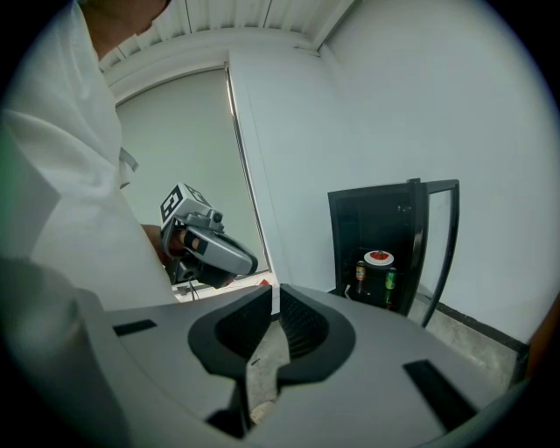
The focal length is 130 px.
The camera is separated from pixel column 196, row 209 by 18.3 cm.
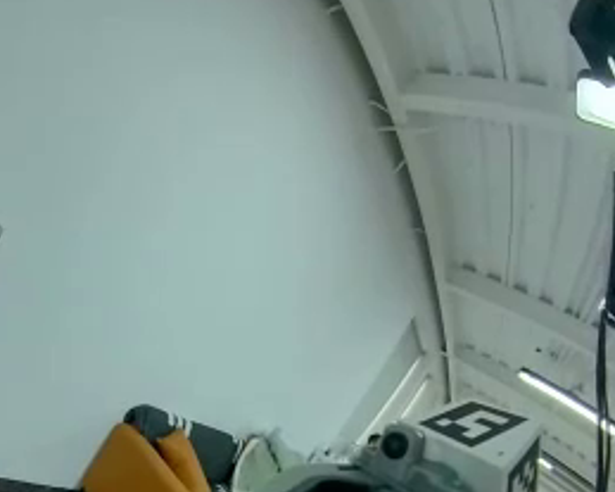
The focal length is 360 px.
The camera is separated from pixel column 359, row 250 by 240.1 cm.
